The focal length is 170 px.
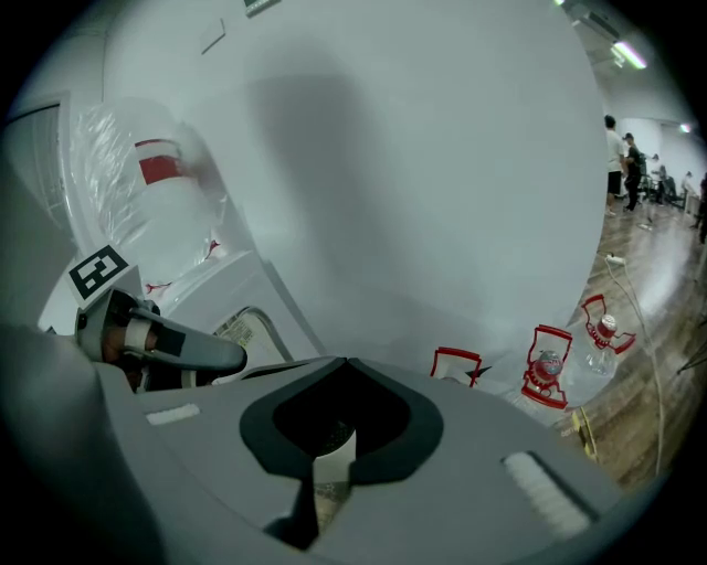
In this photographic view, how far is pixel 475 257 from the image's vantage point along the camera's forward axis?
0.332 m

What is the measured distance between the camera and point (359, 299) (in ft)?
1.456

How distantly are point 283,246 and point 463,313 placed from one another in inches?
20.35

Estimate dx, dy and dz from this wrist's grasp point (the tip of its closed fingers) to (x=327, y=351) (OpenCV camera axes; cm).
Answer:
(-9.0, 21.1, 49.0)

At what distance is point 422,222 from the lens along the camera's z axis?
317 millimetres

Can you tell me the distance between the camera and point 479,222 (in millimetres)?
292

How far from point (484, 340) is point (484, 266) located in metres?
0.288

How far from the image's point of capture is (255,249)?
41.1 centimetres

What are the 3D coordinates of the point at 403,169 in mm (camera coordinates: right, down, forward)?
(94, -210, 271)

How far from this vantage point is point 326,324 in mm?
518

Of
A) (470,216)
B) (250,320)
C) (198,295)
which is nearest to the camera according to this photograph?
(198,295)

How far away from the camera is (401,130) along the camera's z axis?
0.235 m

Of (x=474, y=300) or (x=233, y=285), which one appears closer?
(x=233, y=285)

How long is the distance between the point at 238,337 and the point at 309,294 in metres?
0.218

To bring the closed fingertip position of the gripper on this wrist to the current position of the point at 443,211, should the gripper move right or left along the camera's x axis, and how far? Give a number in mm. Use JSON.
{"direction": "right", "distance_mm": 188}

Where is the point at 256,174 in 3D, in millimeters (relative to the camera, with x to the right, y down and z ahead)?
(-220, -243, 311)

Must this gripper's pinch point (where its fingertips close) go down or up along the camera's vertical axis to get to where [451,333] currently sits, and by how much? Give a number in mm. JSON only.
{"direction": "down", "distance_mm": 108}

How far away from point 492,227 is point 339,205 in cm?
33.3

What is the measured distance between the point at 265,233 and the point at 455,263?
46.5cm

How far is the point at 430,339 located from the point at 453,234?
12.91 inches

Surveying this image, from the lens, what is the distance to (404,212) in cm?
31.3

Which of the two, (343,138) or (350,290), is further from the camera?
(350,290)

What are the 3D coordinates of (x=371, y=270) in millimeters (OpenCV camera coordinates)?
(43, -25, 394)

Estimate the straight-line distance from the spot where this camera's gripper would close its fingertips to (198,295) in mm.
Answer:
299

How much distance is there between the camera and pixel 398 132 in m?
0.238

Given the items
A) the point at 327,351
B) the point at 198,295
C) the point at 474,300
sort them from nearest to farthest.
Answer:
the point at 198,295, the point at 474,300, the point at 327,351

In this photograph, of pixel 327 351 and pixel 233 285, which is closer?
pixel 233 285
